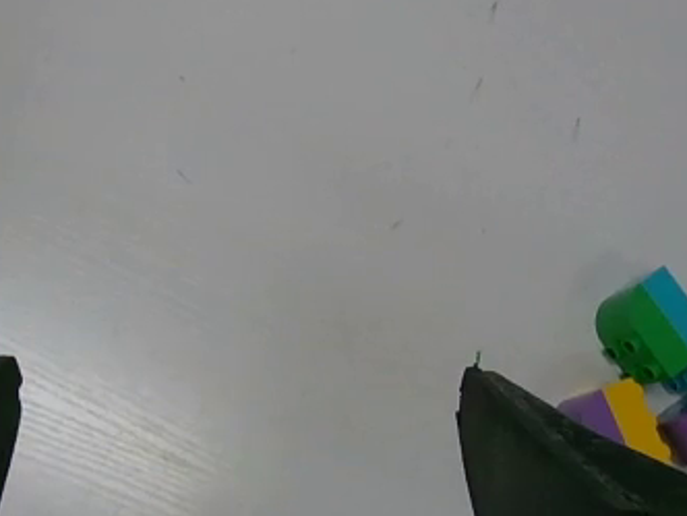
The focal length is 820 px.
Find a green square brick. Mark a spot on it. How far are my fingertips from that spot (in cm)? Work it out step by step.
Where the fingertips would meet: pixel (233, 382), depth ≈ 14.9 cm
Green square brick: pixel (642, 340), depth ≈ 40.9 cm
Ahead = object depth - fingertip depth = 40.9 - 14.9 = 26.0 cm
Right of the fingertips ≈ 19.6 cm
Down from the fingertips ≈ 0.8 cm
Distance = √(ahead² + right² + down²) = √(26.0² + 19.6² + 0.8²) = 32.6 cm
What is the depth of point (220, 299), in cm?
41.0
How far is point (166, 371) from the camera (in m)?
0.396
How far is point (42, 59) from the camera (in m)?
0.430
